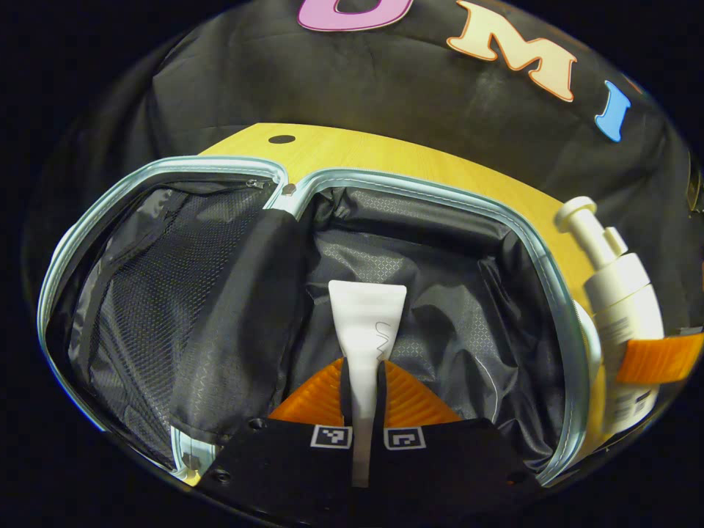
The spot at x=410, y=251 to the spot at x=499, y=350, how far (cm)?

about 13.8 centimeters

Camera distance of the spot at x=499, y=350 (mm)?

about 163 millimeters

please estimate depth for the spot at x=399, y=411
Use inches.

about 3.2 inches

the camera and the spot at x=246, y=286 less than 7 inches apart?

yes

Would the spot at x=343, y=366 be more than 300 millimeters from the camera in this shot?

no

